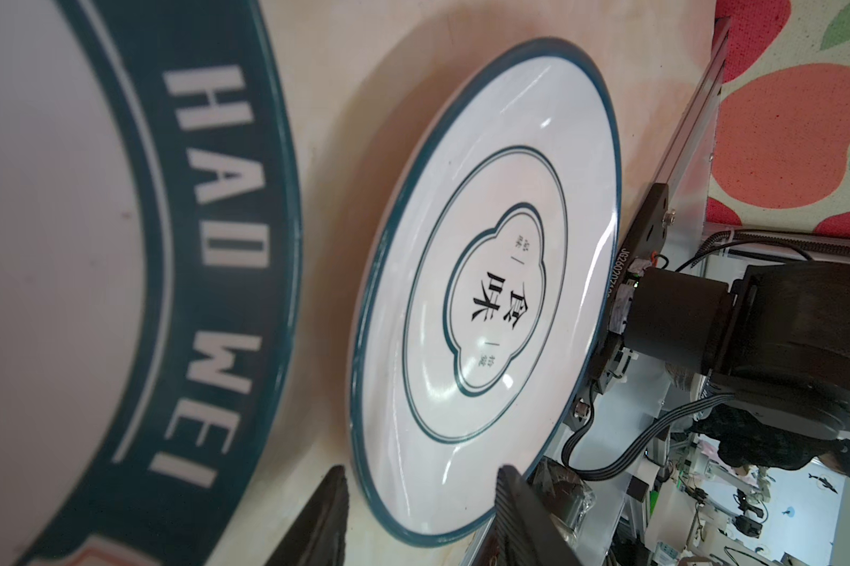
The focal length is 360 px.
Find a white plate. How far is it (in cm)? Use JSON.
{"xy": [479, 306], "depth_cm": 14.2}
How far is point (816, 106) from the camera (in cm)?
37.7
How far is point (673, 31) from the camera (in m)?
0.250
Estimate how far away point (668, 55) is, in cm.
25.4
